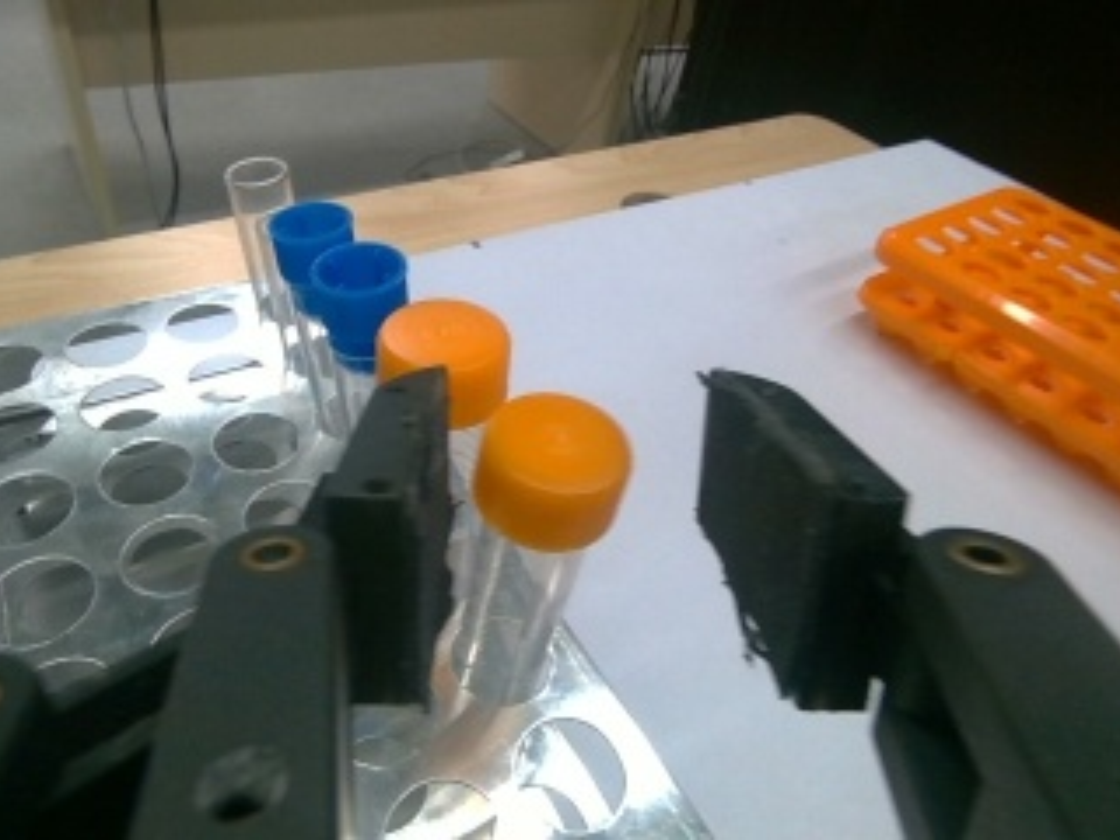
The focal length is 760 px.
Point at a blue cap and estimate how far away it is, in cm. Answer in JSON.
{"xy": [358, 271], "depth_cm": 13.5}
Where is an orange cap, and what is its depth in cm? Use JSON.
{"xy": [435, 334], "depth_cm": 10.4}
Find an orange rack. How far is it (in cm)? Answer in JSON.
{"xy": [1086, 327], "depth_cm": 30.4}
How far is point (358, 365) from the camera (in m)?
0.137
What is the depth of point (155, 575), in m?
0.143
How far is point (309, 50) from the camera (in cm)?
143.5
